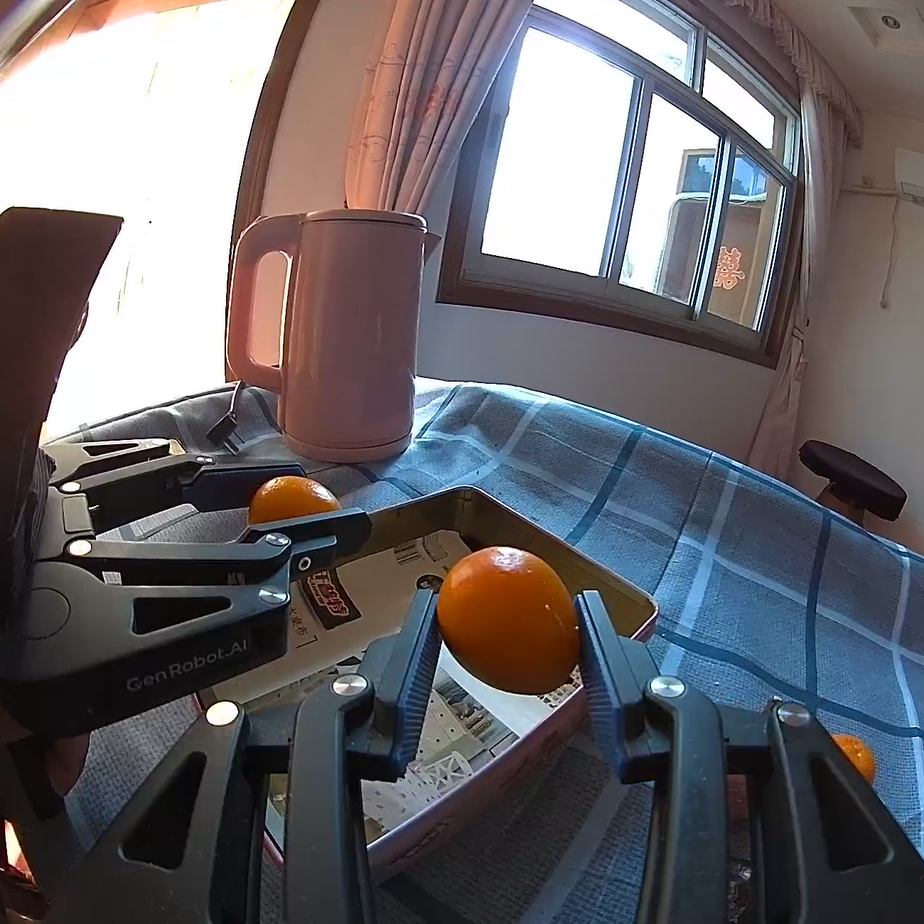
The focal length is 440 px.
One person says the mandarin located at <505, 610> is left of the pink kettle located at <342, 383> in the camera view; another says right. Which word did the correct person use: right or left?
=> right
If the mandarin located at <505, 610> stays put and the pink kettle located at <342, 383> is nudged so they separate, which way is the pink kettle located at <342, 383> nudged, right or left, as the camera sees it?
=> left
